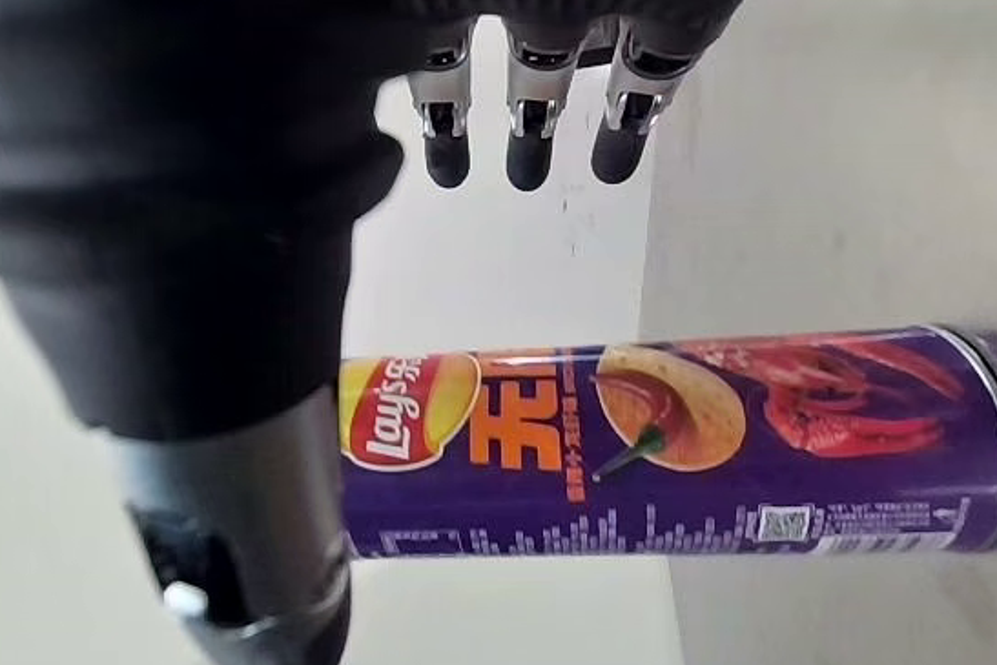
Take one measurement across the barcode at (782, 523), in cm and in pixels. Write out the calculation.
Physical size ≈ 1.4 cm
Edges: (758, 524), (809, 522)
Apparent size = √((809 − 758)² + (524 − 522)²) = 51 px
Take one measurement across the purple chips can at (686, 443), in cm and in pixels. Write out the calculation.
Physical size ≈ 5.7 cm
Edges: (684, 343), (690, 553)
Apparent size = √((690 − 684)² + (553 − 343)²) = 210 px
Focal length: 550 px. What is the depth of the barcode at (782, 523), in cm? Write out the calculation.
Distance from the camera = focal length × physical size ÷ apparent size = 550 × 1.4 ÷ 51 = 15.1 cm
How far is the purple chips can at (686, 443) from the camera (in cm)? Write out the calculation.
Distance from the camera = focal length × physical size ÷ apparent size = 550 × 5.7 ÷ 210 = 14.9 cm
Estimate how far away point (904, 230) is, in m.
0.207
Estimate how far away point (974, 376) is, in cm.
15.1
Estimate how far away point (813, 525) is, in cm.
14.5
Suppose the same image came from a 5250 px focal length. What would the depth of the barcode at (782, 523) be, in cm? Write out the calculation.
Distance from the camera = focal length × physical size ÷ apparent size = 5250 × 1.4 ÷ 51 = 144.1 cm
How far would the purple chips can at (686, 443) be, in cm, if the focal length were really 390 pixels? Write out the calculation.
Distance from the camera = focal length × physical size ÷ apparent size = 390 × 5.7 ÷ 210 = 10.6 cm
